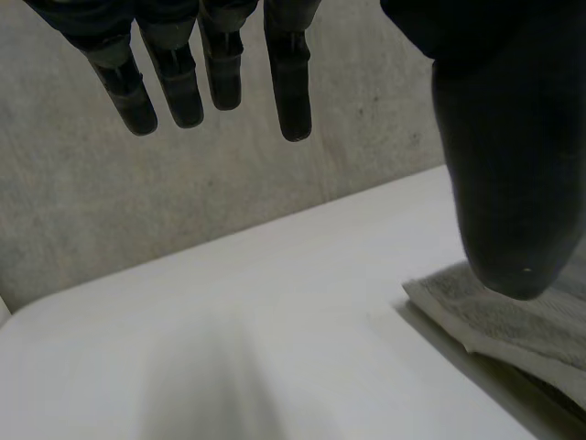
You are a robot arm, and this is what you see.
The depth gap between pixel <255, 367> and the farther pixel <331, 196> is 38.6 centimeters.
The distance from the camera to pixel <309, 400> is 27.8 centimeters.
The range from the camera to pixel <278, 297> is 42.5 centimeters.
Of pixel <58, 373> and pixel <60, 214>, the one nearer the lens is pixel <58, 373>.
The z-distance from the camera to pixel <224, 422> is 27.2 centimeters.
